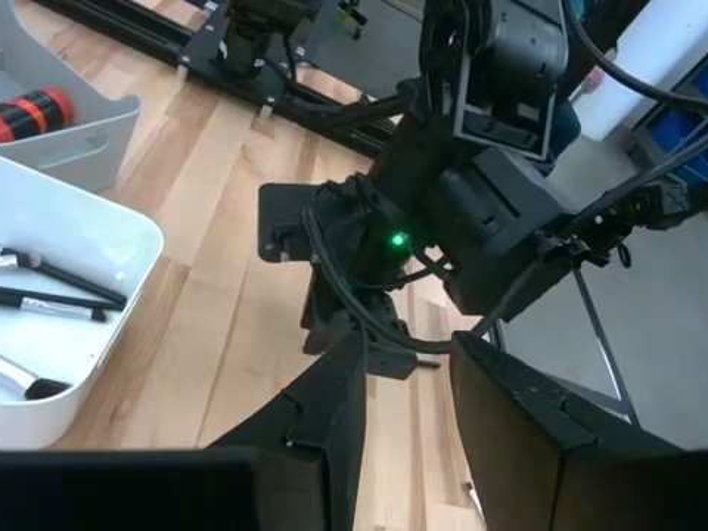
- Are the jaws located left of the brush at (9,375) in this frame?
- no
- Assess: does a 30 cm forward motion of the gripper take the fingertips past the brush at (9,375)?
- yes
